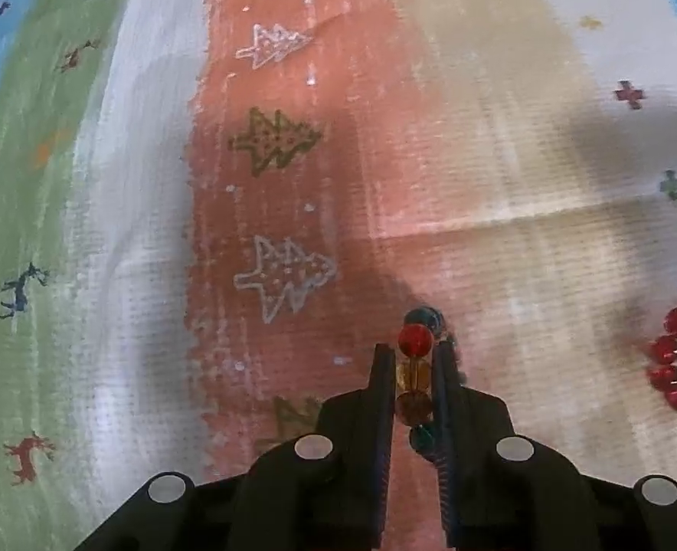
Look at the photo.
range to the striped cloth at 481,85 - 21.9 centimetres
